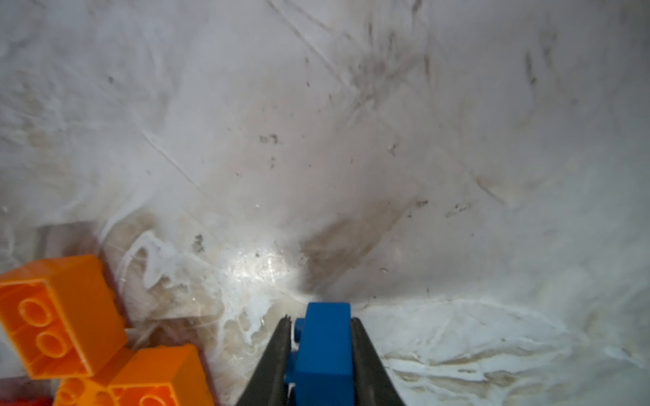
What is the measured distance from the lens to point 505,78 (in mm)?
83

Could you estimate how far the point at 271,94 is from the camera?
0.293 ft

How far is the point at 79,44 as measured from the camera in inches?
3.49

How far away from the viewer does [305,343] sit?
0.083 m

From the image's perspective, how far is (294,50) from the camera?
3.34 inches

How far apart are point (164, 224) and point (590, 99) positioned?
0.179m

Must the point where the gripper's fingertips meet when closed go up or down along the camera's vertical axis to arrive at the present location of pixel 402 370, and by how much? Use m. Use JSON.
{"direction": "down", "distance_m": 0.033}

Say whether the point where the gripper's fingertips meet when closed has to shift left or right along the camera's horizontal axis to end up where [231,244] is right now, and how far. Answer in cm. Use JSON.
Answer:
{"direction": "left", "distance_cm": 4.1}

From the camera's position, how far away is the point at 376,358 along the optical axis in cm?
7.1

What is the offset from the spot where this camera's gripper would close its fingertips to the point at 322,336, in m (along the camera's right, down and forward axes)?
(0.002, -0.003, -0.009)

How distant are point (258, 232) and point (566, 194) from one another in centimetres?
13.0

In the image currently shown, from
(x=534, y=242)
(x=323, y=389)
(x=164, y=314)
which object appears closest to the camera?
(x=323, y=389)

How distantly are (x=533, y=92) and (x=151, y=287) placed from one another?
18.5cm

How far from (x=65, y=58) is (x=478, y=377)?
232 mm

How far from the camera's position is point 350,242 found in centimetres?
10.3

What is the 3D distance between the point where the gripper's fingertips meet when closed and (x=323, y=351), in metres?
0.015

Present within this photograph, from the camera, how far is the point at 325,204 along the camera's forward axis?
10.0 centimetres

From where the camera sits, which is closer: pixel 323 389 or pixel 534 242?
pixel 323 389

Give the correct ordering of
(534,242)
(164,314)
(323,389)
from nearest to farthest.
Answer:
(323,389)
(534,242)
(164,314)

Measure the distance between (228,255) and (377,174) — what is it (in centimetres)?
7.8

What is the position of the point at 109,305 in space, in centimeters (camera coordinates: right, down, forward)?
(-10.3, 4.8, 11.1)

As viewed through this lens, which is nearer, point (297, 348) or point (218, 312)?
point (297, 348)

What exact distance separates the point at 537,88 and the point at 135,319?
20.7cm

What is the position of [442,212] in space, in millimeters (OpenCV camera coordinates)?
(52, 5, 97)

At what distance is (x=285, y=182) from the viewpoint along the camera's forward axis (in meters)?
0.098

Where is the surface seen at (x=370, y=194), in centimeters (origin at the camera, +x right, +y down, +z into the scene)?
(2.1, -0.3, 9.7)
